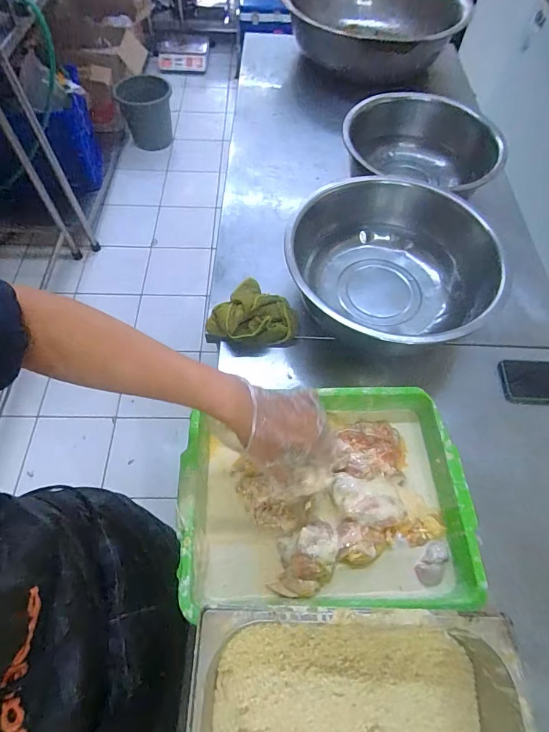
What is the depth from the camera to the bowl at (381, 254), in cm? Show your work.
Opposite edges: (285, 262), (504, 262)
Real span across the view ≈ 40.2 cm
Span in pixels = 504 - 285 = 219 px
Focal length ≈ 390 px
Depth = focal length · real span / span in pixels = 390 · 40.2 / 219 = 71.6 cm
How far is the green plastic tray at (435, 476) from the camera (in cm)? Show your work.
Opposite edges: (177, 508), (476, 510)
Real span across the view ≈ 38.5 cm
Span in pixels = √((476 - 177)² + (510 - 508)²) = 299 px
Depth = focal length · real span / span in pixels = 390 · 38.5 / 299 = 50.2 cm
